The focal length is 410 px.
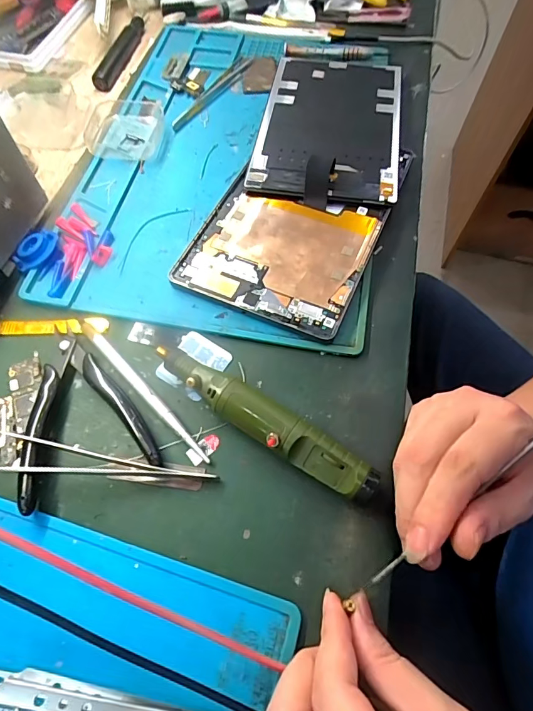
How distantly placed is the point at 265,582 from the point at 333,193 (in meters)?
0.28

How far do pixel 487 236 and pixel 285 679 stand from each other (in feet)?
4.28

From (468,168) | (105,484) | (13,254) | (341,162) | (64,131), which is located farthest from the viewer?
(468,168)

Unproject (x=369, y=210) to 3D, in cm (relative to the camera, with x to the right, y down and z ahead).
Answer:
(8.2, -11.4, 32.7)

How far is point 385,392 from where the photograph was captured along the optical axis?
0.878 ft

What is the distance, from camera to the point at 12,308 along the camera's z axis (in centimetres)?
29.6

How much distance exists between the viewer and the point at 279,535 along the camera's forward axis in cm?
23.0

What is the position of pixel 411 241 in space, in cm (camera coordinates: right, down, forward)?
(11.5, -9.0, 32.6)

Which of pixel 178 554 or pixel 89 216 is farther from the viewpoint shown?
pixel 89 216

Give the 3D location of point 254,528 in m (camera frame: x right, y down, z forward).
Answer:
(-0.007, 0.097, 0.232)

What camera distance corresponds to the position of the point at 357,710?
157 mm

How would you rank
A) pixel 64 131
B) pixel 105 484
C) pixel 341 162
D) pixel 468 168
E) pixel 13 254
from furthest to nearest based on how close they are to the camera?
1. pixel 468 168
2. pixel 64 131
3. pixel 341 162
4. pixel 13 254
5. pixel 105 484

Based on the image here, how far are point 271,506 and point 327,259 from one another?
17.7cm

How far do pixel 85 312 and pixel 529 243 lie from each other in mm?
1307

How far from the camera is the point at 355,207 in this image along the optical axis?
32.8 cm

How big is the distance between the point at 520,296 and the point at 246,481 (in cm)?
132.4

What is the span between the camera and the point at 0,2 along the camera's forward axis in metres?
0.46

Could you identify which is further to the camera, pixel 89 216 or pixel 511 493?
pixel 89 216

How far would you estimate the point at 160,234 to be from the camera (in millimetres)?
327

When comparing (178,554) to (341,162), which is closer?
(178,554)

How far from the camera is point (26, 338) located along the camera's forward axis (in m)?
0.28

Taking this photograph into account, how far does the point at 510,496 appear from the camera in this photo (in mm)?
212

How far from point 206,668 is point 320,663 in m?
0.06
